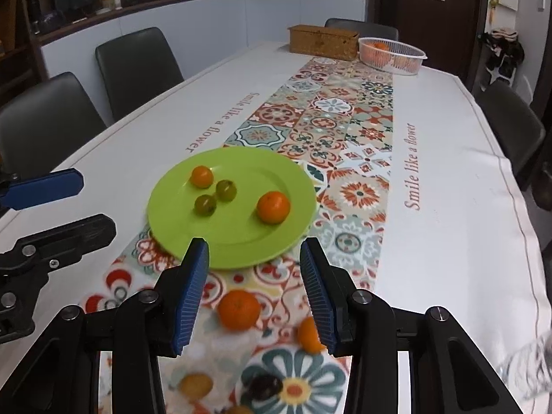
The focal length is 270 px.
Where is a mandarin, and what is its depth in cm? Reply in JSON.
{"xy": [273, 207], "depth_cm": 31.4}
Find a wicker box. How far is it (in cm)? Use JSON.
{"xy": [324, 42], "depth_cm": 89.9}
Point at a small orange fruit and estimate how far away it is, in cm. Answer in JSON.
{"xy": [202, 176], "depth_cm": 37.5}
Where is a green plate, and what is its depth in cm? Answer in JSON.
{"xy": [242, 238], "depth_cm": 31.4}
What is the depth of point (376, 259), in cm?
28.5
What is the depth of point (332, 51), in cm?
90.2
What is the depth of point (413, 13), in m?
1.662
